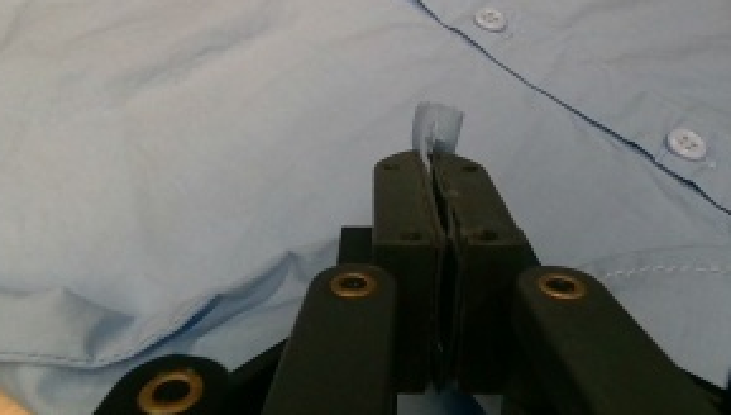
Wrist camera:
> For the surface at (150, 370) and the surface at (332, 3), whose distance to the camera is larger?
the surface at (332, 3)
> Let me know the depth of the blue fabric at (433, 127). Answer in centimetres.
approximately 14 centimeters
> which is deeper the surface at (679, 304) or the surface at (451, 125)
the surface at (451, 125)
> What's the range from the camera to the surface at (72, 29) (centimetres)?
approximately 20 centimeters
> Tell me if the surface at (706, 1) is nearer to the camera than 30 centimeters. Answer yes or no.
yes
> The surface at (72, 29) and the surface at (709, 6): distance (centimetres)?
approximately 23 centimeters
> what's the real distance the blue fabric at (433, 127) to the surface at (706, 1)
Answer in centimetres.
approximately 13 centimeters
